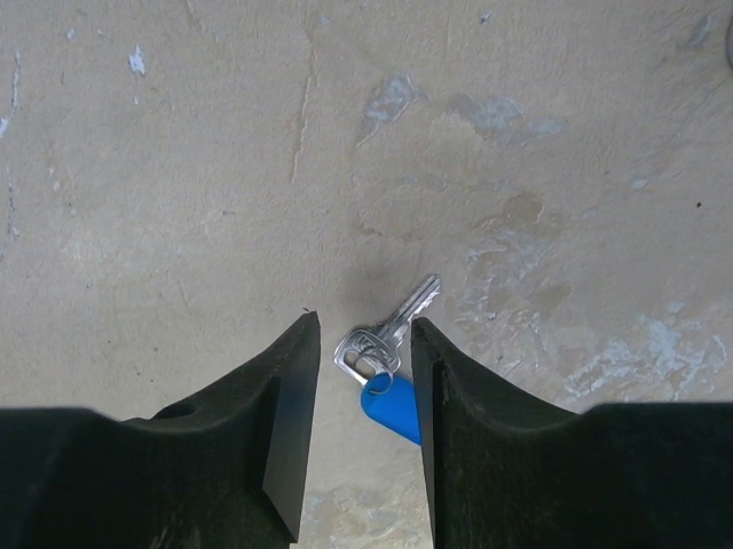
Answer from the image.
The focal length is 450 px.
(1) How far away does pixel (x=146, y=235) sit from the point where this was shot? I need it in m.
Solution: It's roughly 0.169 metres from the lens.
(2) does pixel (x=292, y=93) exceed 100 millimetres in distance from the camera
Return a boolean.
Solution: True
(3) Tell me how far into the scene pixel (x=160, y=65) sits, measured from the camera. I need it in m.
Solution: It's 0.154 metres away.
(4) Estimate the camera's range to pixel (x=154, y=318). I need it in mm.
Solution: About 178 millimetres from the camera.
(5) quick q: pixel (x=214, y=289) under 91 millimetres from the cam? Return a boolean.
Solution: False
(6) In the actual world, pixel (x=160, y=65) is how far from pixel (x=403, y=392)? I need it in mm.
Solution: About 150 millimetres.
